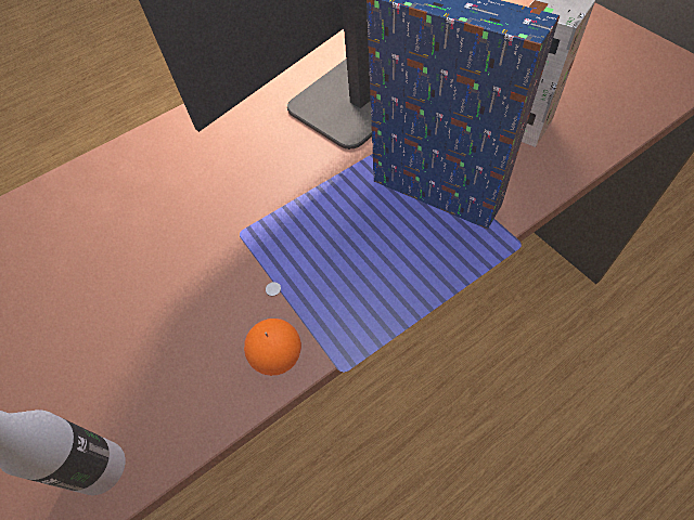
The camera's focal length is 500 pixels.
<question>Is the box seen at column 453, row 98 at less than 300 mm from the camera?</question>
<answer>No.</answer>
<question>Please tell me the depth of the spot at column 593, row 393 as seen from the camera.</question>
<answer>About 1299 mm.</answer>
<question>Distance between the box seen at column 453, row 98 and the monitor seen at column 258, row 49 please</question>
<answer>About 269 mm.</answer>
<question>If you measured from the camera, would the monitor seen at column 258, row 49 or the spot at column 7, row 121 be closer?</question>
<answer>The monitor seen at column 258, row 49.</answer>
